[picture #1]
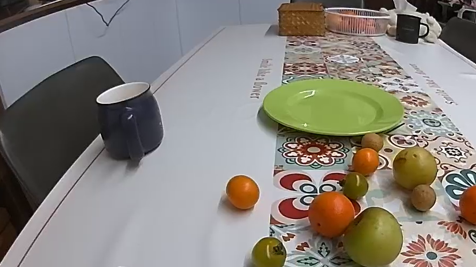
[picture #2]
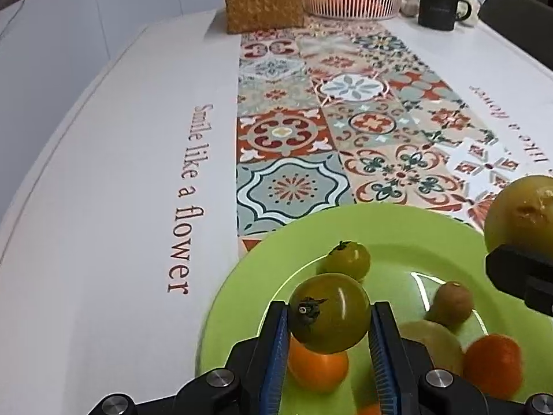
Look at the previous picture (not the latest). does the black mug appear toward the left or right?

left

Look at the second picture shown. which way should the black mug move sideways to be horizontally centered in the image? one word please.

left

